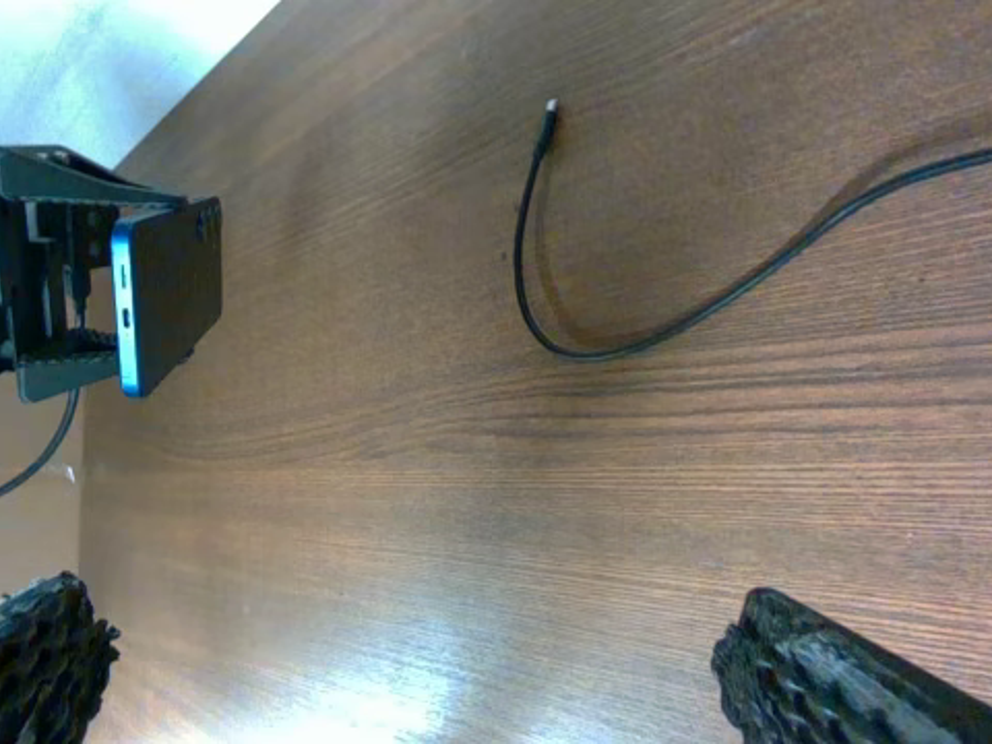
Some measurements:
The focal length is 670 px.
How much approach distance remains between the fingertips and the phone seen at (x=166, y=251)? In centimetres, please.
22.1

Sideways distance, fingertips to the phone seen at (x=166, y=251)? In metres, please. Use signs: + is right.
-0.115

